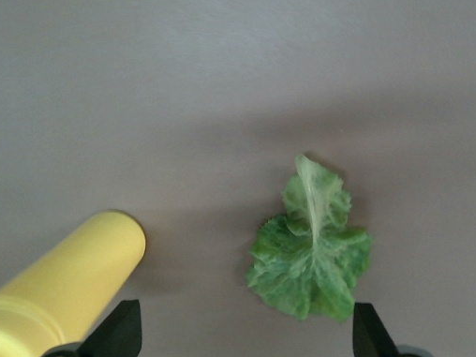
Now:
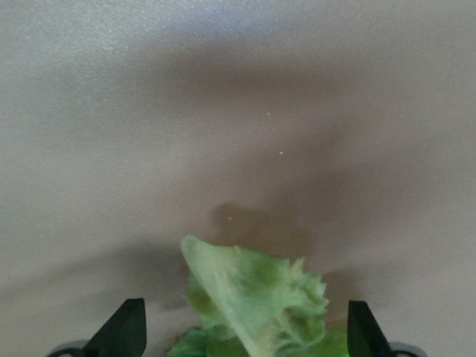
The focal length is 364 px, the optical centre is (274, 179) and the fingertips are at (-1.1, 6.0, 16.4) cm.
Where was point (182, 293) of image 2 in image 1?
[279, 192]
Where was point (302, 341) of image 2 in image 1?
[335, 223]
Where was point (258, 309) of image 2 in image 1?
[320, 195]
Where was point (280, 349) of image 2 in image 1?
[323, 228]
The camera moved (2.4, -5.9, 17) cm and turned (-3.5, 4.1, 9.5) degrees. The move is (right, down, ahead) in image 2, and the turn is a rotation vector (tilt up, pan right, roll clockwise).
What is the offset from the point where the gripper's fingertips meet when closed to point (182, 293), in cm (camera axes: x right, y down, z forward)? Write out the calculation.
Match in image 1: (279, 192)
Lens distortion: small
Without the rotation = (279, 192) rotated by (3.5, -4.1, -9.5) degrees = (253, 171)
Disparity in y = 171 - 293 = -122 px
Pixels from centre = 171 - 179 = -8 px
Depth = (focal length * move down - pixels from centre * move ahead) / disparity = (364 * (-5.9) - (-8) * 17) / (-122) = (-2147.6 - (-136)) / (-122) = -2011.6 / (-122) = 16.5 cm
Right of the camera = (x - centre x) * depth / focal length = (182 - 274) * 16.5 / 364 = -4.2 cm
Down from the camera = (y - centre y) * depth / focal length = (293 - 179) * 16.5 / 364 = 5.2 cm
From the fingertips = (right, down, depth) - fingertips = (-4.2, 5.2, 16.5) - (-1.1, 6.0, 16.4) = (-3.1, -0.8, 0.1) cm
Would the fingertips close on that exact spot? maybe
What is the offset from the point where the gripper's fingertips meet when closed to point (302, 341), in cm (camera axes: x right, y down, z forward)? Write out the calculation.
Match in image 1: (335, 223)
Lens distortion: small
Without the rotation = (335, 223) rotated by (3.5, -4.1, -9.5) degrees = (313, 192)
Disparity in y = 192 - 341 = -149 px
Pixels from centre = 192 - 179 = 13 px
Depth = (focal length * move down - pixels from centre * move ahead) / disparity = (364 * (-5.9) - 13 * 17) / (-149) = (-2147.6 - 221) / (-149) = -2368.6 / (-149) = 15.9 cm
Right of the camera = (x - centre x) * depth / focal length = (302 - 274) * 15.9 / 364 = 1.2 cm
Down from the camera = (y - centre y) * depth / focal length = (341 - 179) * 15.9 / 364 = 7.1 cm
From the fingertips = (right, down, depth) - fingertips = (1.2, 7.1, 15.9) - (-1.1, 6.0, 16.4) = (2.3, 1.1, -0.5) cm
Would the fingertips close on that exact spot? maybe
